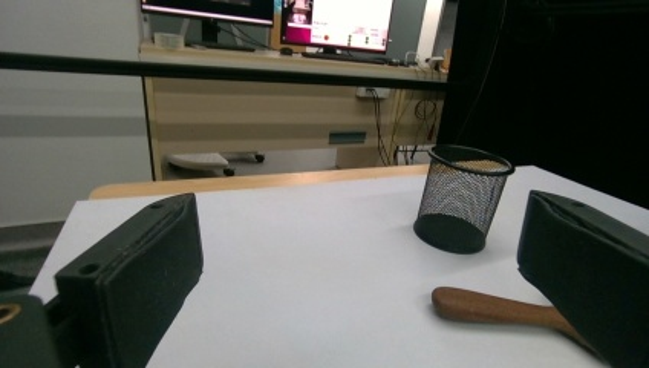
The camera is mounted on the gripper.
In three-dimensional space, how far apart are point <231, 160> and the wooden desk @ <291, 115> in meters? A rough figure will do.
0.8
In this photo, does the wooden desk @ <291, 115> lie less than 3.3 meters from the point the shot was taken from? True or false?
true
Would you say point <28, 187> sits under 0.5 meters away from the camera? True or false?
false
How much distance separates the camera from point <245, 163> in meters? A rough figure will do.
2.2
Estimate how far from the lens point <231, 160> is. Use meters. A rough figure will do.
2.2
